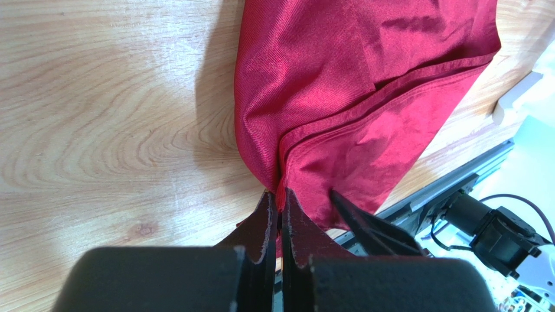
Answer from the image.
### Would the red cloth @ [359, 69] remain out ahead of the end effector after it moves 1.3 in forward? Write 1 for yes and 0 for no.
1

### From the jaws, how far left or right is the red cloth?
Right by 2.0 in.

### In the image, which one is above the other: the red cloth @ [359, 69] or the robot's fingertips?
The red cloth @ [359, 69].

